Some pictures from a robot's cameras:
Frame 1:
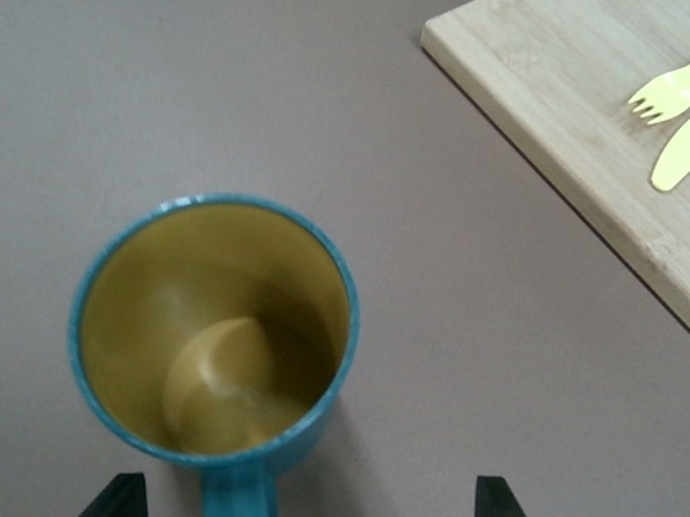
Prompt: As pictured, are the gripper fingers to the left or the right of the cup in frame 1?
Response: Right.

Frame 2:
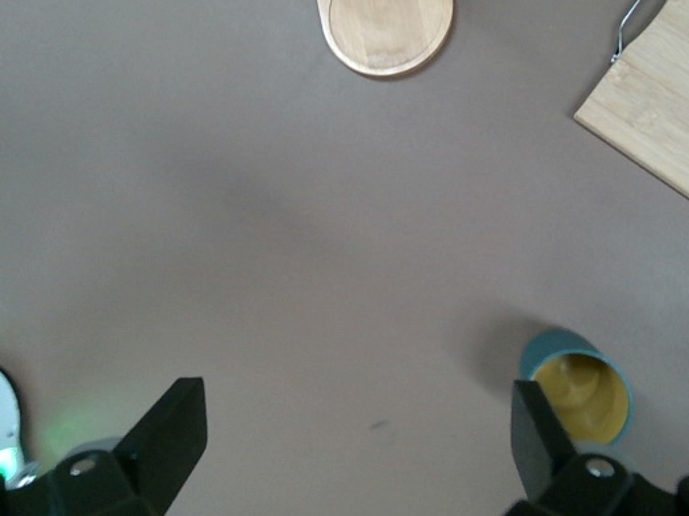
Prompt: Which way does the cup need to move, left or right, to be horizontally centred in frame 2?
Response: Left.

